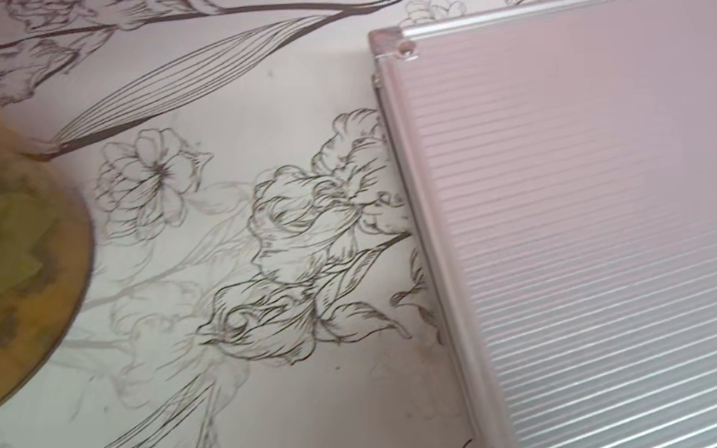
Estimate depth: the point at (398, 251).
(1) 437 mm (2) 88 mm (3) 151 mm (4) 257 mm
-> 4
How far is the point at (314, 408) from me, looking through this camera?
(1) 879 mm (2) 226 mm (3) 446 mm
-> 2
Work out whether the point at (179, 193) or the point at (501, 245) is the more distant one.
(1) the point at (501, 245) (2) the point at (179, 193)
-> 2
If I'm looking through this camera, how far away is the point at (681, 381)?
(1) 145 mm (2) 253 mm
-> 1
